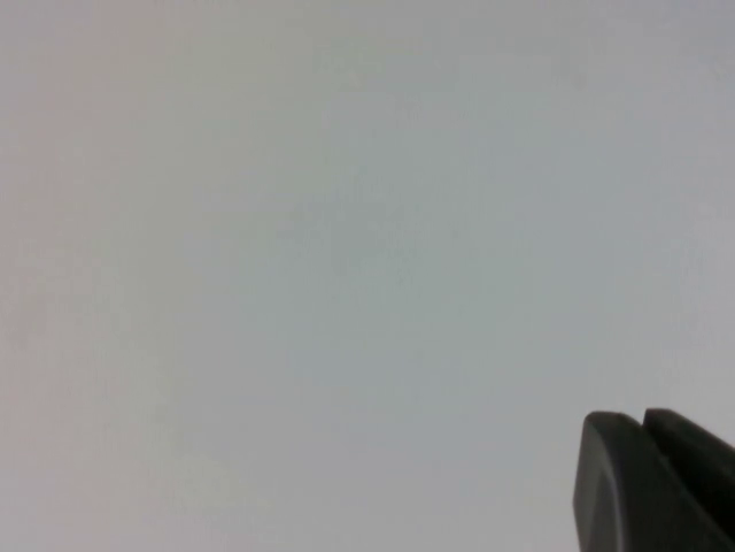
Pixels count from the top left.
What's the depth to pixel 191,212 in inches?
22.2 inches.
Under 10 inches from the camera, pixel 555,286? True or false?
False.
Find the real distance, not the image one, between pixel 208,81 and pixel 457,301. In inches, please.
10.7 inches.
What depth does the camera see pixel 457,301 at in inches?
21.9 inches.
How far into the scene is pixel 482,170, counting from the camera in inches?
22.1 inches.
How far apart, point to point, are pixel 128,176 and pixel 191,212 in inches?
2.3 inches.
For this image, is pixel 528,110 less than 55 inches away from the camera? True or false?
True.
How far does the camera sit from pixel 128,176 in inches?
22.4 inches.
